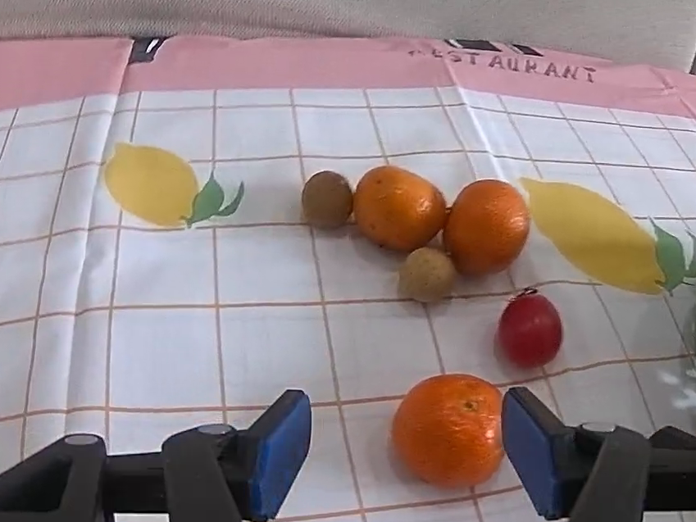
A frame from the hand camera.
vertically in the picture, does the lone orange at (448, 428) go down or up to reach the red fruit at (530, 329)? Up.
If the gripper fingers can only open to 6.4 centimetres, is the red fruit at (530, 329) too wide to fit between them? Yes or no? No.
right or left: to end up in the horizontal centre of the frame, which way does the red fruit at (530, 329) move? Left.
